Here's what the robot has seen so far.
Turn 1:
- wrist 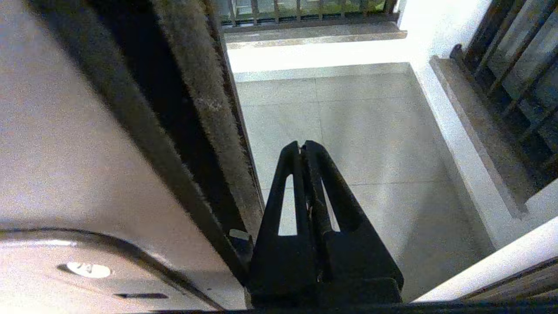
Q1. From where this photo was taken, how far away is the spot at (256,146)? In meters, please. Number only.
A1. 1.6

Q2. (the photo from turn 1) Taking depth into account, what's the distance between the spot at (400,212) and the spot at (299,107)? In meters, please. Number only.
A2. 0.8

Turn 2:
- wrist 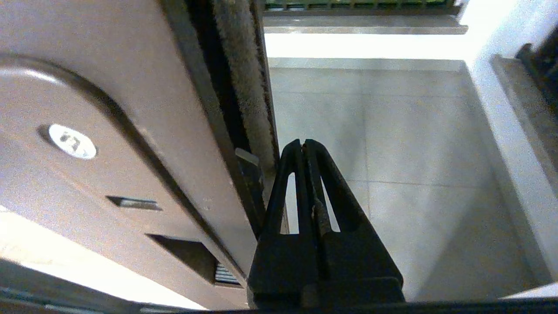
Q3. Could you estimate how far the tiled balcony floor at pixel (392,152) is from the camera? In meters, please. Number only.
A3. 1.5

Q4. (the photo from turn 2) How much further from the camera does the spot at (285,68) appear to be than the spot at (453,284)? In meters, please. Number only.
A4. 0.7

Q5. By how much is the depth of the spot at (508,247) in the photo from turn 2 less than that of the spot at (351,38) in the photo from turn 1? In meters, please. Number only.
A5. 0.6

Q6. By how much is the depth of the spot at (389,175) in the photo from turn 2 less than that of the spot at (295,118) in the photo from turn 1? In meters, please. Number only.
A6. 0.3

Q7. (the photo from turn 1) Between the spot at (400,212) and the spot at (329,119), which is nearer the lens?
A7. spot at (400,212)

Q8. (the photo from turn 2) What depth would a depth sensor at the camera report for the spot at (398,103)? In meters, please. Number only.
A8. 1.6

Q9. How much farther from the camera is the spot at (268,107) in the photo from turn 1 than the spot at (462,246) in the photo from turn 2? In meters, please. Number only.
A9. 0.6

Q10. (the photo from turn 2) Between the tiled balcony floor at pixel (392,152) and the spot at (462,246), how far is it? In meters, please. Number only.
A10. 0.5

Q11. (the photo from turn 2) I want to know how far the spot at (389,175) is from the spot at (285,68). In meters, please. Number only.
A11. 1.0

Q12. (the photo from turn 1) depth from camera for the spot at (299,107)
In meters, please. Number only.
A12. 1.8

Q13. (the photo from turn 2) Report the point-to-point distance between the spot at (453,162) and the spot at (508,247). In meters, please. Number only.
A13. 0.4

